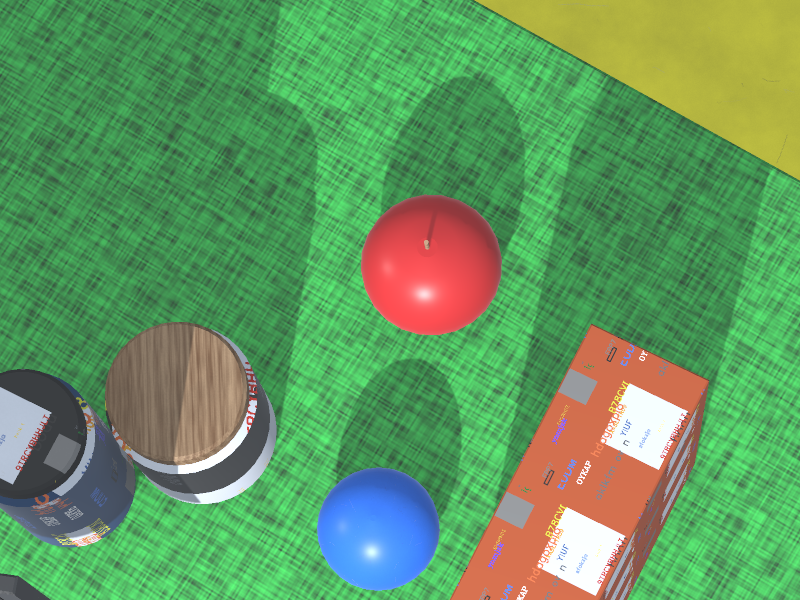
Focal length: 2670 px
Input: distance from camera to the ball @ [378, 529]?
Output: Approx. 1.42 meters
Input: Find which of pixel [45, 458] and pixel [215, 96] lies farther from the camera.
Output: Pixel [215, 96]
Input: What's the range from the camera to pixel [292, 59]?
Output: Approx. 1.56 meters
